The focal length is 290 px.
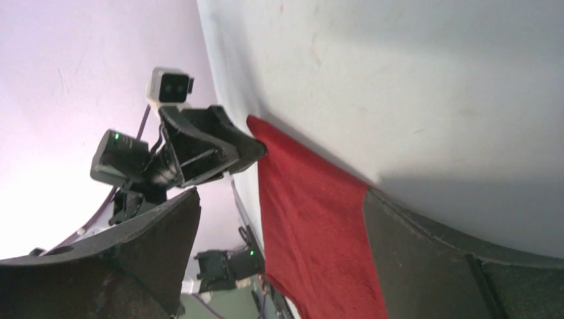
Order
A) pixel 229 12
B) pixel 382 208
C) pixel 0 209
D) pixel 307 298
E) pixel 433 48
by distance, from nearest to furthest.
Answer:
pixel 433 48 → pixel 382 208 → pixel 307 298 → pixel 229 12 → pixel 0 209

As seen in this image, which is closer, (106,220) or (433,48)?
(433,48)

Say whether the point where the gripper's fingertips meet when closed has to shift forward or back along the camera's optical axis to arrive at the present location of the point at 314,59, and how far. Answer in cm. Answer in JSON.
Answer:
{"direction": "forward", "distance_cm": 2.4}

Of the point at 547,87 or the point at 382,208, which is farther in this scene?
the point at 382,208

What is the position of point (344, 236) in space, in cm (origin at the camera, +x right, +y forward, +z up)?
(4.0, 19.1, -5.1)

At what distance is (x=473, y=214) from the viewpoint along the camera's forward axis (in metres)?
0.095

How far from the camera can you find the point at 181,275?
120mm

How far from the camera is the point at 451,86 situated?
91 mm

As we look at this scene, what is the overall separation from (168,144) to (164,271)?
0.266m

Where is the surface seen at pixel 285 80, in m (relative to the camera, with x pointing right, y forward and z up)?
(0.001, 0.229, 0.064)

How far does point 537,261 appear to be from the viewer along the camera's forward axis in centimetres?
5.9

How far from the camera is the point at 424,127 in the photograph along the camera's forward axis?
0.347ft

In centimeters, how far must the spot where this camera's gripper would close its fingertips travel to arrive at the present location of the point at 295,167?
9.8

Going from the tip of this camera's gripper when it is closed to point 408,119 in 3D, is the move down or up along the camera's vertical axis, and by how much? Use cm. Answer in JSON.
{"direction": "up", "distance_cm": 3.3}

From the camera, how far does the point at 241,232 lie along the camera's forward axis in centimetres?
80.0

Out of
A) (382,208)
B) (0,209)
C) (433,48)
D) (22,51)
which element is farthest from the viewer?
(0,209)

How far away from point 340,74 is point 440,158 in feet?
0.235

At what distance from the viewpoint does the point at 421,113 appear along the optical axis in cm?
10.5

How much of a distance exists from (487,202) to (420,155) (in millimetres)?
29

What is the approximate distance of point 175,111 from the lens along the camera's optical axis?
0.347 m

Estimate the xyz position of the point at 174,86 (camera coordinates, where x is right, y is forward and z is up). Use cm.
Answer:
(-14.6, 38.0, 9.7)

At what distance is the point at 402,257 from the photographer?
10.0 cm

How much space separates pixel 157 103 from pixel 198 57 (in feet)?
1.358

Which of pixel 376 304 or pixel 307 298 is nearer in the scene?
pixel 376 304

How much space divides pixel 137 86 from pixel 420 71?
760 millimetres

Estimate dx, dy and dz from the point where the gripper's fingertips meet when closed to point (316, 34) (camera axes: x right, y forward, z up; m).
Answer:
(0.020, 0.015, 0.089)

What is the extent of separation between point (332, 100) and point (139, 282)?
12.9 cm
